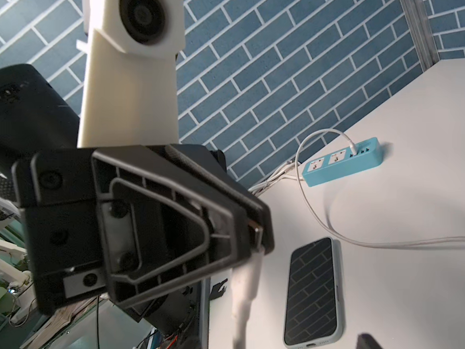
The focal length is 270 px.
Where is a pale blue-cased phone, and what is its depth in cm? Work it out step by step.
Position in the image: (312, 292)
Edge pixels: (309, 243), (314, 346)
Size in pixels = √((314 - 309)² + (346 - 243)²) = 103 px
Actual size ≈ 14.1 cm
Depth = focal length · actual size / size in pixels = 270 · 14.1 / 103 = 37.0 cm
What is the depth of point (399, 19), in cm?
68.1
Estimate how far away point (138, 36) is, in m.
0.11
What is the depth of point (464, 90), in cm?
51.2
